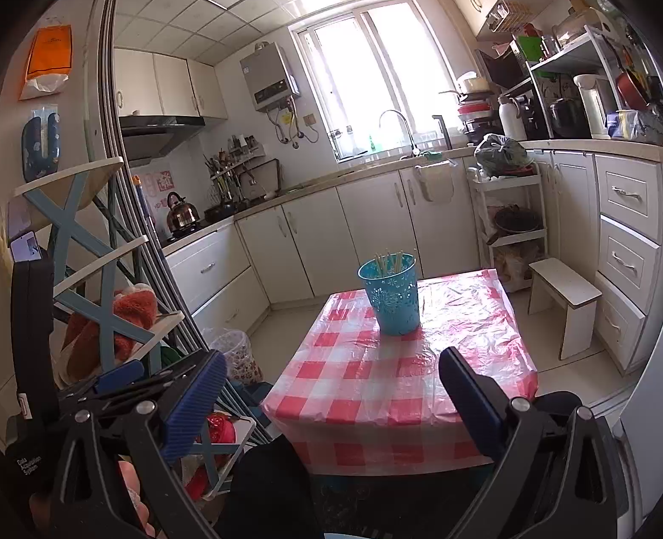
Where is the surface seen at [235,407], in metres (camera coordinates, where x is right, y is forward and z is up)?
(-0.318, 0.734, -0.453)

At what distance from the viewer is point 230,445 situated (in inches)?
17.95

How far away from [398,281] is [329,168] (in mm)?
1645

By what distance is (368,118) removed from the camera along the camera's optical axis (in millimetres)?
1771

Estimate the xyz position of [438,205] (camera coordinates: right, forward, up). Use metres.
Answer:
(0.594, 1.338, 0.361)

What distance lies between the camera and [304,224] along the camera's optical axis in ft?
5.236

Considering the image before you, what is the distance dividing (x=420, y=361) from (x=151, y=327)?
0.531 meters

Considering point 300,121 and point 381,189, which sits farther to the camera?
point 300,121

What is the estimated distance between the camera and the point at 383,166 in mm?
1341

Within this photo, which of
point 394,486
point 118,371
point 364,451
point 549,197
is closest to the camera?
point 118,371

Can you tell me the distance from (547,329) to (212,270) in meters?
1.791

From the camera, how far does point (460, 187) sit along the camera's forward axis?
4.136ft

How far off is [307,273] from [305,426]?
135.3 cm

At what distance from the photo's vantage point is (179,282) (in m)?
1.194

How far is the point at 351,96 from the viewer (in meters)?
1.729

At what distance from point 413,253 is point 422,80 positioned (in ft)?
4.532

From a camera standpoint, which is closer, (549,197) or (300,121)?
(549,197)

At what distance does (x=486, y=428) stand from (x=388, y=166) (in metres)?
1.434

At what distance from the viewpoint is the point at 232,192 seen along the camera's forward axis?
2.039 m

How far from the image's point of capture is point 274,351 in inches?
57.28

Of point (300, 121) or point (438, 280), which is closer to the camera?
point (438, 280)

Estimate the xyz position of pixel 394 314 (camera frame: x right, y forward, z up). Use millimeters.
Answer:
(137, 553, -97)

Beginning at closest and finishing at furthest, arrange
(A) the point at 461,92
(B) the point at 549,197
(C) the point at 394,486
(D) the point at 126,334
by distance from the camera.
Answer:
1. (D) the point at 126,334
2. (C) the point at 394,486
3. (B) the point at 549,197
4. (A) the point at 461,92
